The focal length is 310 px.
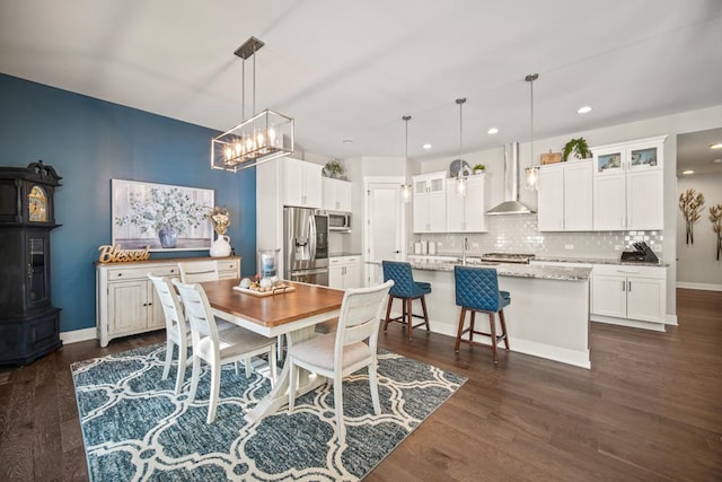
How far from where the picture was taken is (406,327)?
4.12 meters

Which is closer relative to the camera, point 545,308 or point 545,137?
point 545,308

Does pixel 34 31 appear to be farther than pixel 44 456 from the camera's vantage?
Yes

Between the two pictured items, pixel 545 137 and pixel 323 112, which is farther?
pixel 545 137

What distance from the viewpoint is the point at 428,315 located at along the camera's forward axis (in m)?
3.98

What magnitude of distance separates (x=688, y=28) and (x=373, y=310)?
327 centimetres

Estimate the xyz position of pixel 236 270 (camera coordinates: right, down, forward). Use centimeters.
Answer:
(-180, 42, 445)

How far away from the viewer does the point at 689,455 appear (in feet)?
5.74

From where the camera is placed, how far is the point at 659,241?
4.35 meters

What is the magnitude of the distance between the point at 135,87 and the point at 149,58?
2.49 ft

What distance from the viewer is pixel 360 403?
7.48 feet

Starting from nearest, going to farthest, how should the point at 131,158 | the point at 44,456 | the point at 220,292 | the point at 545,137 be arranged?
1. the point at 44,456
2. the point at 220,292
3. the point at 131,158
4. the point at 545,137

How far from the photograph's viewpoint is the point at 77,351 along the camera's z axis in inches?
129

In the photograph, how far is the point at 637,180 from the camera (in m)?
4.25

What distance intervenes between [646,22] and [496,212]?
3.11m

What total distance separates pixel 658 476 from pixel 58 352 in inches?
197

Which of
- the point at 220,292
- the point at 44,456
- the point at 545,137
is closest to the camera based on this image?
the point at 44,456

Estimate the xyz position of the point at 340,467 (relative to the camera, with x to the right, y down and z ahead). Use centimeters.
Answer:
(-11, 122, 166)

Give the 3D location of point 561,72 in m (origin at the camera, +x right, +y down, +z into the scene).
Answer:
(1.98, -1.66, 3.05)

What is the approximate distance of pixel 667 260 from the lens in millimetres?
4258

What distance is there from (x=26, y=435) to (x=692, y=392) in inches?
186

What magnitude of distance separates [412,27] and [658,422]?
3284 millimetres

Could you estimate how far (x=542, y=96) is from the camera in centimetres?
358
